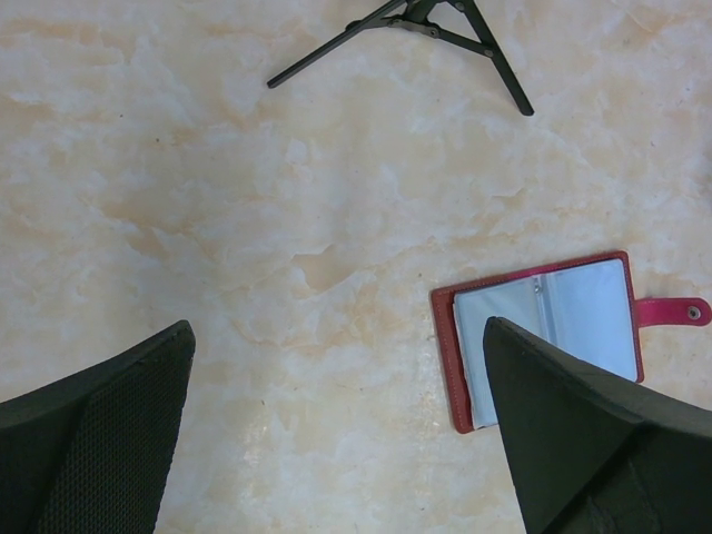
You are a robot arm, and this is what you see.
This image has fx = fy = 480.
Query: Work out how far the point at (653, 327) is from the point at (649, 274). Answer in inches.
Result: 1.7
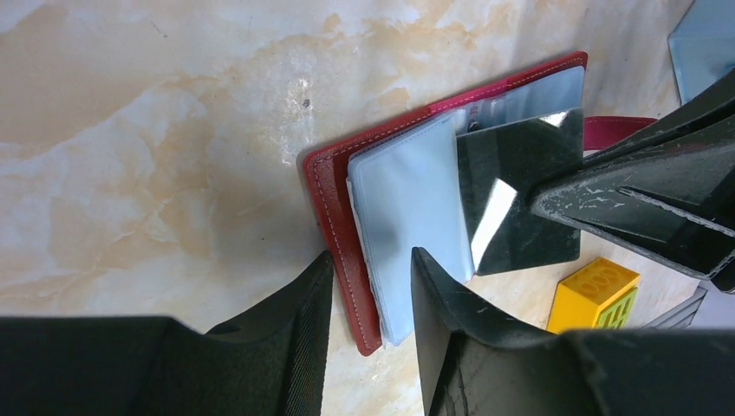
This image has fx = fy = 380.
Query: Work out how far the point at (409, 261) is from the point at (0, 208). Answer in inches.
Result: 5.2
